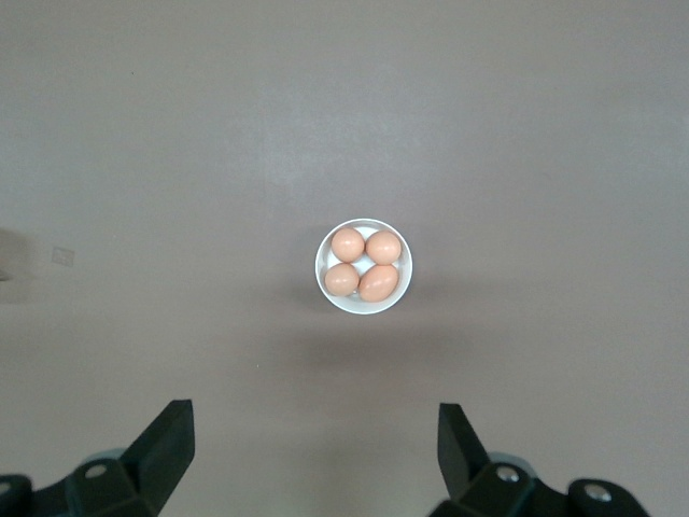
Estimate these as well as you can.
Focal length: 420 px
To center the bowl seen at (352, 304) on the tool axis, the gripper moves 2.1 centimetres to the right and 3.9 centimetres down.
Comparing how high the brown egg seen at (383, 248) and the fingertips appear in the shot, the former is higher.
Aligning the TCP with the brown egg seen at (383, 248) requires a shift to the right.
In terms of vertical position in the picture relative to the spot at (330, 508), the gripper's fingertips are further up.
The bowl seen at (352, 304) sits 36.7 centimetres from the gripper's fingertips.
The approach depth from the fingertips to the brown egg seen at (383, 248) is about 34.4 centimetres.
